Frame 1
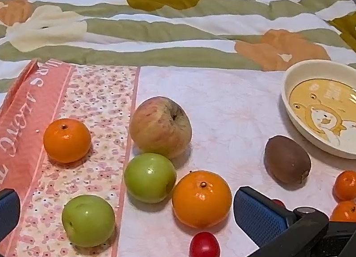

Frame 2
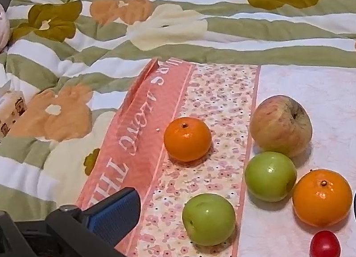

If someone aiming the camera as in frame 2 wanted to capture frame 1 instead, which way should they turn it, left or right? right
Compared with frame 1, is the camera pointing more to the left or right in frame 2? left
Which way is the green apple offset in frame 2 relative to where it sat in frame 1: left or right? right
